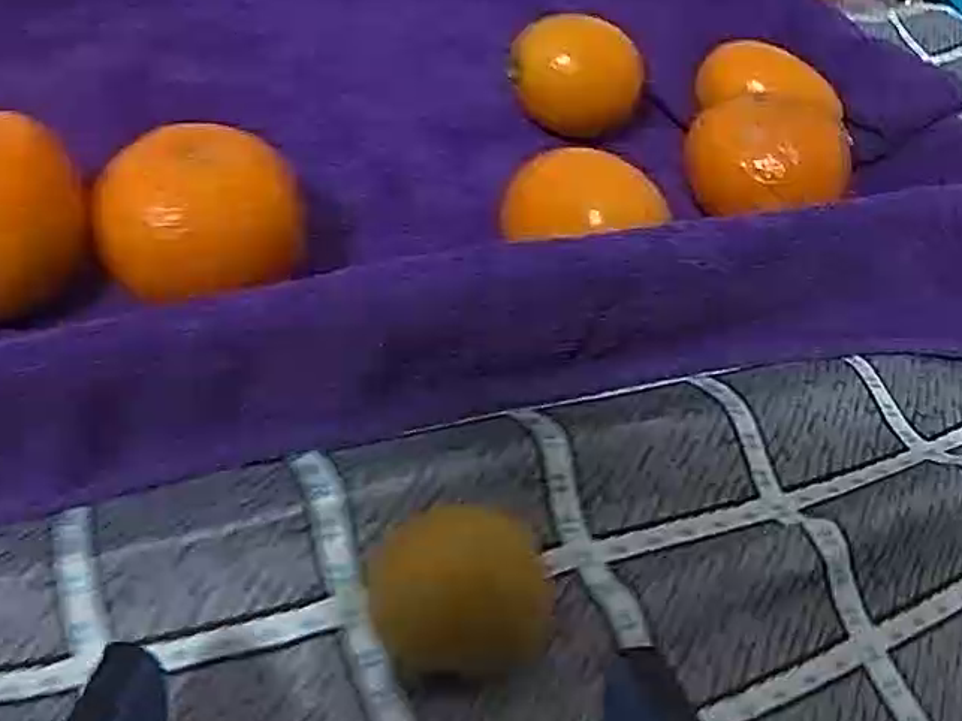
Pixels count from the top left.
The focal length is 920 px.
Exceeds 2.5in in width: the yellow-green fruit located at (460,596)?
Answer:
no
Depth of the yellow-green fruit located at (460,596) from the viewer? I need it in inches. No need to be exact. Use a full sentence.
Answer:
From where the picture was taken, the yellow-green fruit located at (460,596) is about 5in away.
